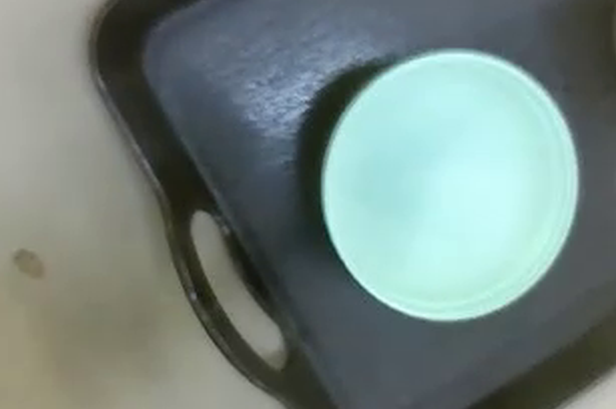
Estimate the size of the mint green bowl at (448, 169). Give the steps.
Actual size ~ 12.2 cm
Opposite edges: (449, 51), (449, 319)
Size in pixels = 319 - 51 = 268 px
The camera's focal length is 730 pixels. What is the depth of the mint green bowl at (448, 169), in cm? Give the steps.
Depth = focal length * actual size / size in pixels = 730 * 12.2 / 268 = 33.2 cm
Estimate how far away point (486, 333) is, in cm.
39.9
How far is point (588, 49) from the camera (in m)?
0.38
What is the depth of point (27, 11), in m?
0.30
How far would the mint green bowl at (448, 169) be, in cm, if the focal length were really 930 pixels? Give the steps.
Depth = focal length * actual size / size in pixels = 930 * 12.2 / 268 = 42.3 cm
